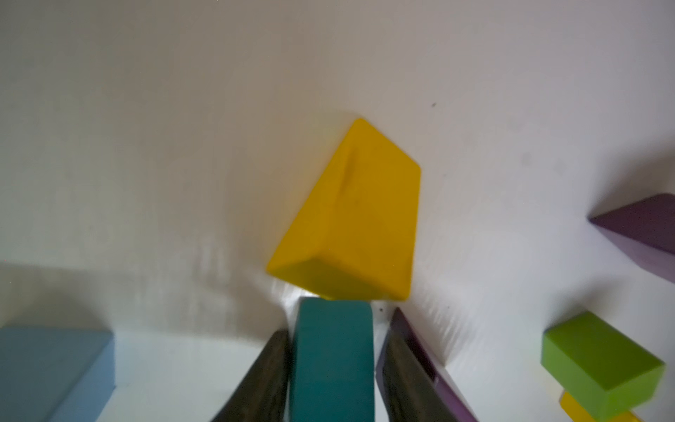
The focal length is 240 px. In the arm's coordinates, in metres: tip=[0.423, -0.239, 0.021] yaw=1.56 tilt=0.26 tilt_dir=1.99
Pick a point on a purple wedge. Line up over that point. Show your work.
Purple wedge: pixel (412, 340)
Spot straight below the gripper: (334, 334)
Offset right in the picture ~ 0.028 m
Offset up in the picture ~ 0.004 m
Picture right, in the arm's axes = (cos(yaw), sin(yaw)) = (cos(1.56), sin(1.56)) = (0.011, 1.000)
Picture up, in the arm's axes = (-sin(yaw), cos(yaw)) = (-1.000, 0.011)
Move = offset right * picture right + offset up * picture up = 0.028 * (0.011, 1.000) + 0.004 * (-1.000, 0.011) = (-0.004, 0.028) m
New position = tip + move = (0.423, -0.239) + (-0.004, 0.028) = (0.419, -0.211) m
Distance to move = sqrt((-0.004)**2 + 0.028**2) = 0.028 m
Lined up to begin with (within 0.02 m)? 0.028 >= 0.02, so no
